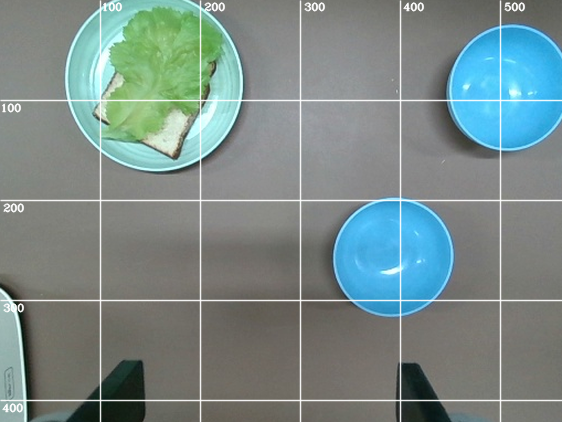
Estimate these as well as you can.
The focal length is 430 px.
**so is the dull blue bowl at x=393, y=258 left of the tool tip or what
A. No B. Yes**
A.

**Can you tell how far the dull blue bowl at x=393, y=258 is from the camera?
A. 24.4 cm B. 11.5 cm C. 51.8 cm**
C.

